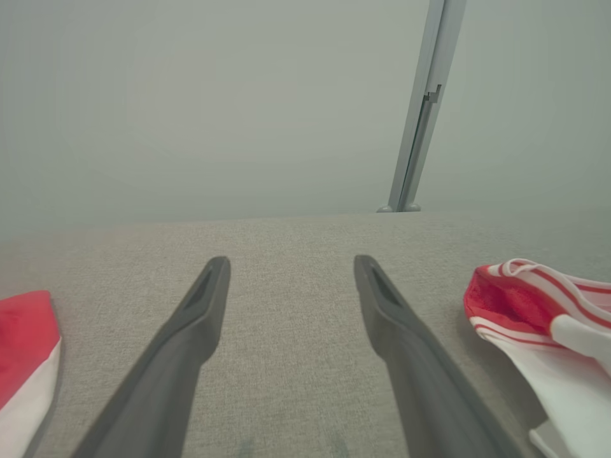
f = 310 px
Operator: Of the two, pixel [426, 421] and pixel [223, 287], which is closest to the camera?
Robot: pixel [426, 421]
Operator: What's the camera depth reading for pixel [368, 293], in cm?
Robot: 9.2
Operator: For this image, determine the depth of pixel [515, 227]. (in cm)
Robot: 39.9
